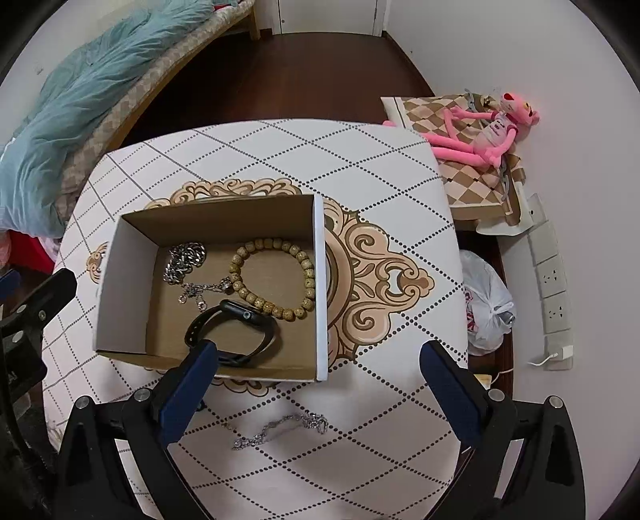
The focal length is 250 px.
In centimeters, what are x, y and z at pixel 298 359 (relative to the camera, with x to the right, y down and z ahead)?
(-1.6, 7.2, 19.3)

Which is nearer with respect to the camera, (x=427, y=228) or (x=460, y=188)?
(x=427, y=228)

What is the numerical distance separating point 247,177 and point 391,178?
16.1cm

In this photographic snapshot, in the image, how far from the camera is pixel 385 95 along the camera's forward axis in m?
0.975

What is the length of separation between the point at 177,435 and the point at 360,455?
0.553ft

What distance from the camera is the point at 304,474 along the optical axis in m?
0.160

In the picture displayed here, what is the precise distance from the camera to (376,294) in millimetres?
211

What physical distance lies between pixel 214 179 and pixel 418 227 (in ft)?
0.756

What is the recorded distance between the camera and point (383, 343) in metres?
0.198

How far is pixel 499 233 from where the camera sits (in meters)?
0.510

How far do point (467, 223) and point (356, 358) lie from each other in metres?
0.519

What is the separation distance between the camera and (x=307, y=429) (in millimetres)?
175

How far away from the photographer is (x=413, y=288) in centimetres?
21.2

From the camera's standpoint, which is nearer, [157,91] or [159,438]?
[159,438]

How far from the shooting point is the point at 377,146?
0.878 ft

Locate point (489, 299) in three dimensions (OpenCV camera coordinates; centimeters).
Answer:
(41.0, 6.5, 48.6)

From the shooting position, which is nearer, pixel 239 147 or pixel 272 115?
pixel 239 147

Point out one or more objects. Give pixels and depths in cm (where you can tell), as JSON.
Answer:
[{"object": "black wristband", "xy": [232, 336], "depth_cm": 19.8}, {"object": "open cardboard box", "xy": [120, 280], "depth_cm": 16.3}, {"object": "white plastic bag", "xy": [484, 304], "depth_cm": 46.7}, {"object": "thin silver necklace", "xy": [200, 290]}, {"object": "tan bead bracelet", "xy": [272, 276]}, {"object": "silver chain", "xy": [184, 260]}]
